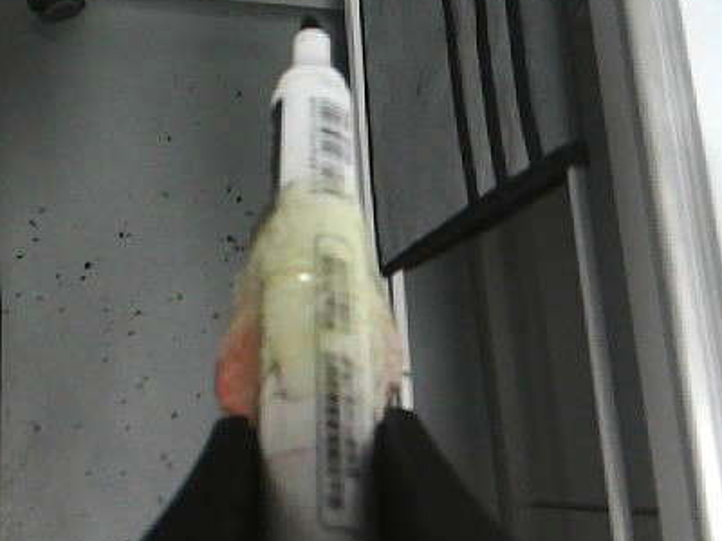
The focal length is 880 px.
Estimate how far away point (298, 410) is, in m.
0.105
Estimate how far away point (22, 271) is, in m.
1.034
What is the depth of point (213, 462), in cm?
9.8
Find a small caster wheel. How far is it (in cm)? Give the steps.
Location: (53, 0)
Edge pixels: (27, 2), (83, 2)
Span in pixels = 83 − 27 = 56 px
True span ≈ 6.7 cm
Depth = focal length × true span ÷ span in pixels = 880 × 6.7 ÷ 56 = 105.3 cm
